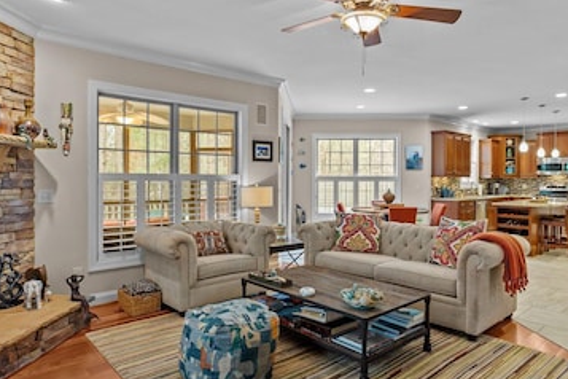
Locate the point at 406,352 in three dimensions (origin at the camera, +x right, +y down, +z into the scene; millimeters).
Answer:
(903, 1192, 3046)

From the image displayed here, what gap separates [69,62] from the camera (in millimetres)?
4053

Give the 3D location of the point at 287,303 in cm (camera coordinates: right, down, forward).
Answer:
(4, 95, 351)

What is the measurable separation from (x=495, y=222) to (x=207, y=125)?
5448mm

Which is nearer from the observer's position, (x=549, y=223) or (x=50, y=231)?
(x=50, y=231)

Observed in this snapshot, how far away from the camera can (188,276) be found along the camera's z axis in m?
3.82

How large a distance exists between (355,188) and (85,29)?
19.9 feet

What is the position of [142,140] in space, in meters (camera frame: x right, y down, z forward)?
(-1.52, -0.53, 4.62)

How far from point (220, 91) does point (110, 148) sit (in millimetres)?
1446

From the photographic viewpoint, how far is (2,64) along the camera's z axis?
11.5 ft

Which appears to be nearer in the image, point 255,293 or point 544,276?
point 255,293

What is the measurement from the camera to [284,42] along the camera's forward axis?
4051mm

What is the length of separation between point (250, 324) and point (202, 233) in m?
2.04

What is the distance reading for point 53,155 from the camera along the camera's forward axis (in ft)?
13.0

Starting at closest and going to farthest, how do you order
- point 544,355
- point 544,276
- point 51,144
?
point 544,355
point 51,144
point 544,276

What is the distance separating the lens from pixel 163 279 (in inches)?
163

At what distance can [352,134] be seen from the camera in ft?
28.2

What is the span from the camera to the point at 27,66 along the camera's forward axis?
3775mm

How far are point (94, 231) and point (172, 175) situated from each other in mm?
1001

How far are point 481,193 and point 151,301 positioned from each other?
8.80 m

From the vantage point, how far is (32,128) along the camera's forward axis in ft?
11.4

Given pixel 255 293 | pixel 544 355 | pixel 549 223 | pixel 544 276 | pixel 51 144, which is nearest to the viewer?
pixel 544 355
